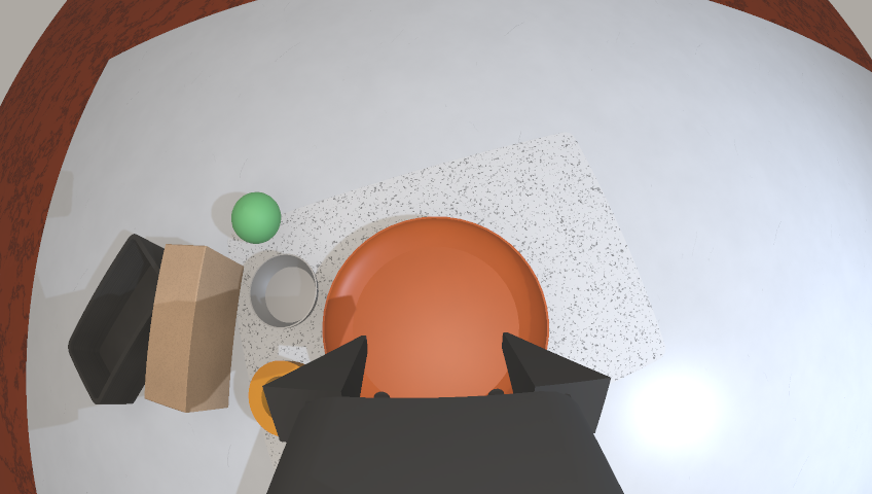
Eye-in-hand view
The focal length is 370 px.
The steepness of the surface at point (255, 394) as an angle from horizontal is 0 degrees.
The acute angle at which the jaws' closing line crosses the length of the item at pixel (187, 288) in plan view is 86 degrees.
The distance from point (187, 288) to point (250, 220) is 6.6 centimeters.
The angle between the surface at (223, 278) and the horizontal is 90 degrees.
